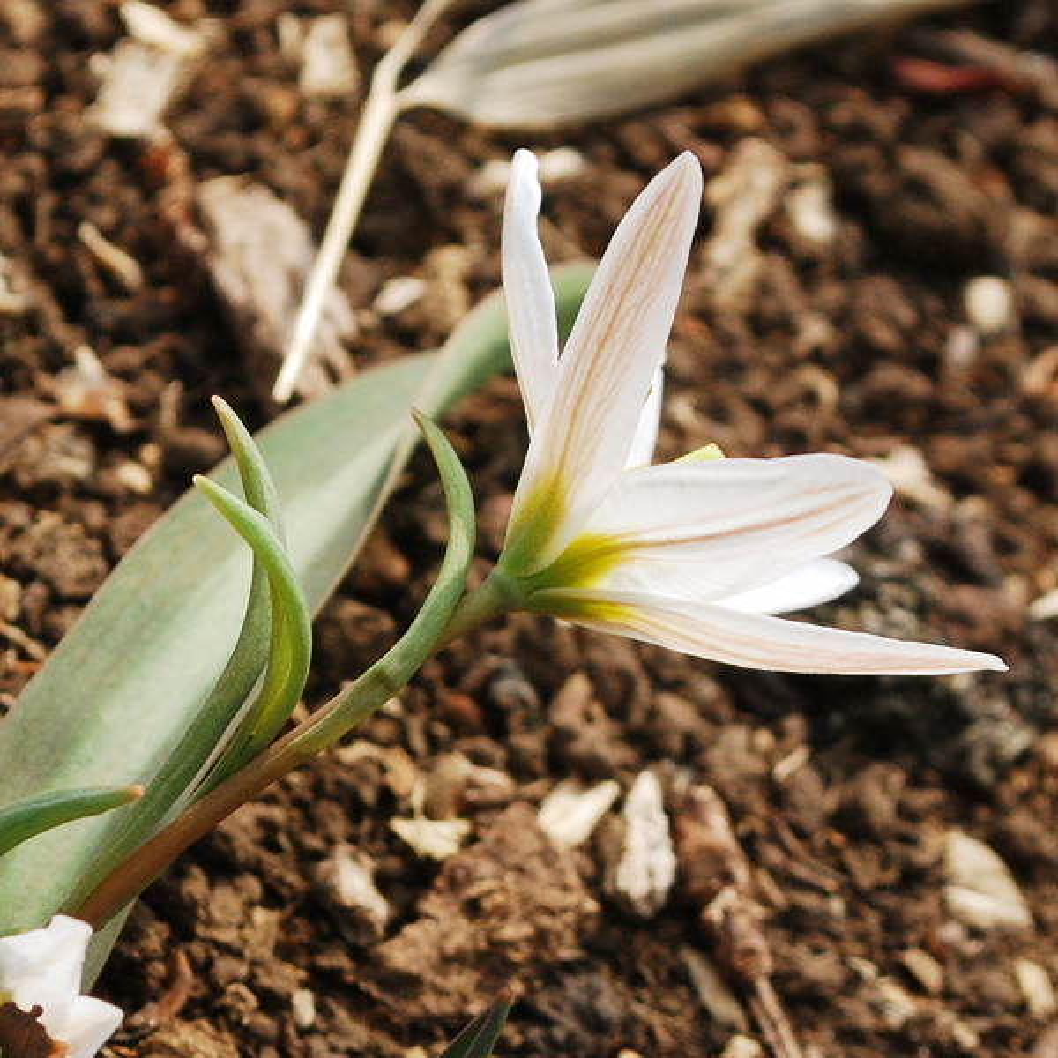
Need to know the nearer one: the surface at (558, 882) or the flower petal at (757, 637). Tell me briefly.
I'd say the flower petal at (757, 637).
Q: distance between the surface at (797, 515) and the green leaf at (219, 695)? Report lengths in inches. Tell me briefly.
The distance is about 1.8 inches.
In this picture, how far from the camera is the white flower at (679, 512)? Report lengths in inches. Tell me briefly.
It's roughly 6.7 inches from the lens.
